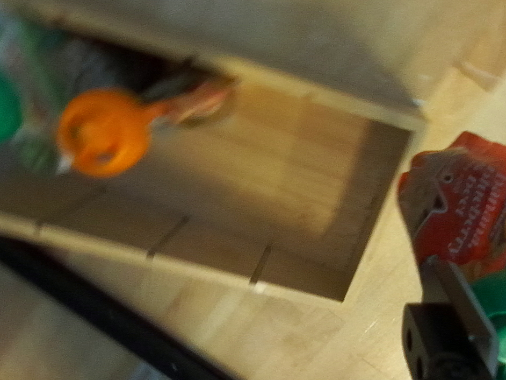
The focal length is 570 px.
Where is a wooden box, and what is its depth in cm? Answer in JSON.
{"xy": [246, 206], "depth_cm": 38.6}
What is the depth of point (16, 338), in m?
0.467
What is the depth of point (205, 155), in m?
0.377
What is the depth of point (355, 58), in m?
0.349
